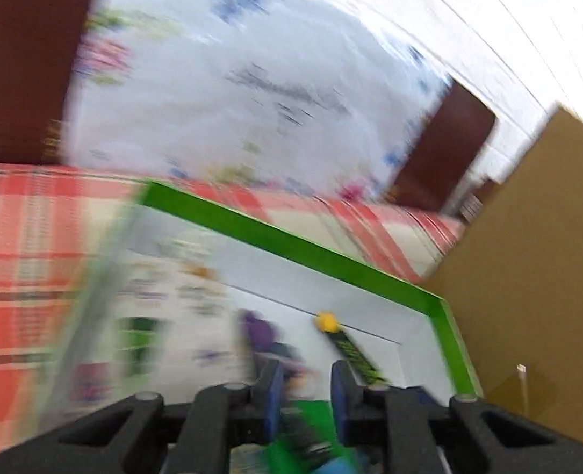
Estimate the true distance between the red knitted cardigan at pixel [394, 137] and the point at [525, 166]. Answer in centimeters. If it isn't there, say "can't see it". can't see it
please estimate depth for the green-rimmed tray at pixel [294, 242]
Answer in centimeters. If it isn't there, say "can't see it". About 30.2 centimetres
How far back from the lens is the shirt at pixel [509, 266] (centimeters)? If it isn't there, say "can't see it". can't see it
